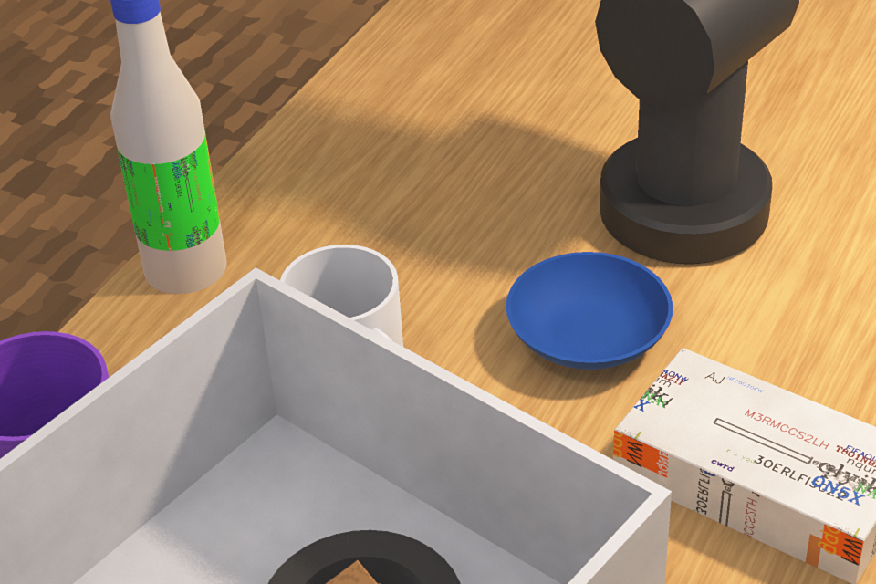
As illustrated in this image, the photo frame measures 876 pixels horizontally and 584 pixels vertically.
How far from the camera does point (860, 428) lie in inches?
38.90

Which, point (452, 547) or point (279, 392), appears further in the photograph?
point (279, 392)

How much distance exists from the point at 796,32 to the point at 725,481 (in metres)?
0.554

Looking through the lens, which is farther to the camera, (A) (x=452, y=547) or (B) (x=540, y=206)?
(B) (x=540, y=206)

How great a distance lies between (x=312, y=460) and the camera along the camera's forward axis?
1039 mm

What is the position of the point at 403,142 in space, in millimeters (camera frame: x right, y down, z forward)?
(-27, -117, 1295)

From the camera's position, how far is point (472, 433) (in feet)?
3.058

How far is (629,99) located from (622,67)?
22.6 centimetres

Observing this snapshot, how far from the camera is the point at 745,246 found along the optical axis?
1.172 meters

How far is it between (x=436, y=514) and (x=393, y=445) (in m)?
0.050

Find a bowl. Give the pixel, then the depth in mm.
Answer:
(589,309), 1133 mm

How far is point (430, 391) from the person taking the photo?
3.073ft

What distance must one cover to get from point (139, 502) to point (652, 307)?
367 millimetres

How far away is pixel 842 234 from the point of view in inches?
46.77

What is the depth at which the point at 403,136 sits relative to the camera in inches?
51.24

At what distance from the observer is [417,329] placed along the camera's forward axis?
3.711 ft

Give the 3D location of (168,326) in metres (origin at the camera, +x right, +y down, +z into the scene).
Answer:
(-0.187, 0.024, 1.145)

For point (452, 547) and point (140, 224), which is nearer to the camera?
point (452, 547)
